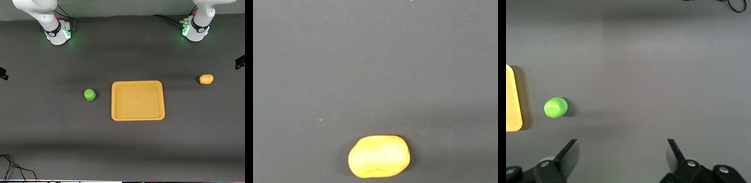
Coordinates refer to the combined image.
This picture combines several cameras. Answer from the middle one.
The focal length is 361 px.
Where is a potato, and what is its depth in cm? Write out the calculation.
Position in the image: (378, 157)
Edge pixels: (348, 156), (410, 156)
Apparent span = 410 - 348 = 62 px
Physical span: about 9.1 cm
Depth = focal length * physical span / apparent span = 361 * 9.1 / 62 = 53.0 cm
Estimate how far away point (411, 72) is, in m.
0.538
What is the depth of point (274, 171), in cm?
58.2
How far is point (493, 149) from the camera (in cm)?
56.5
